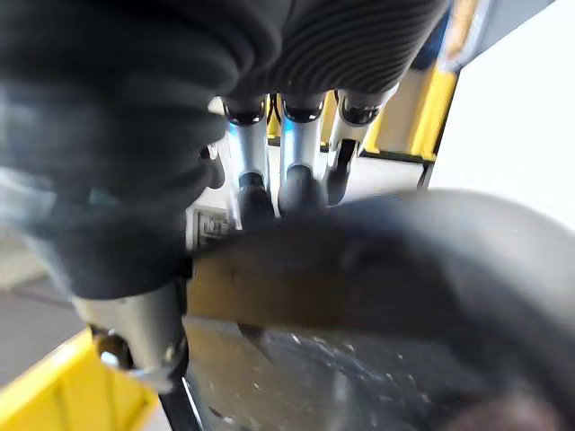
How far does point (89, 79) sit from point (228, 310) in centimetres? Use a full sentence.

The distance from point (228, 310) to point (89, 79) is 8.0cm.

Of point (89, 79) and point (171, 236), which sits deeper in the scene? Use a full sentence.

As for point (89, 79) and point (171, 236), the farther away is point (171, 236).

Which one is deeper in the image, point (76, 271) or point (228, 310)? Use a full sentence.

Between point (228, 310) and point (76, 271), the greater distance from the camera belongs to point (228, 310).

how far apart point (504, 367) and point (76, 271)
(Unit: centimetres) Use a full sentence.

The distance separating point (504, 367) and point (76, 271) is roughly 12.5cm.

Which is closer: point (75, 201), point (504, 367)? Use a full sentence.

When point (75, 201) and point (504, 367) are compared by distance to the camera, the closer is point (75, 201).

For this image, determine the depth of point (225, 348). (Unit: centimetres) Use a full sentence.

Point (225, 348) is at a depth of 10.1cm.

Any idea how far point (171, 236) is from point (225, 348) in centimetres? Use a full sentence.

Point (225, 348) lies at a distance from point (171, 236) of about 5.7cm.

